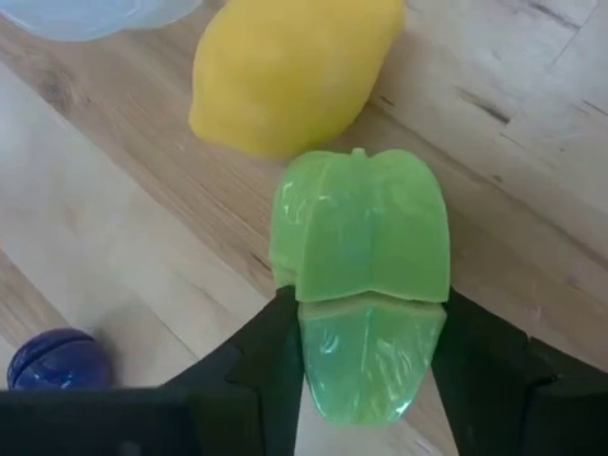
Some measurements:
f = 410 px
**How far the fingers are from the small yellow toy lemon at (291, 52)? (Unit: inches) Reply in plain English.**
Distance is 2.5 inches.

**How far the fingers are from the green toy vegetable at (359, 222)? (Unit: inches) Reply in plain English.**
Distance is 1.2 inches.

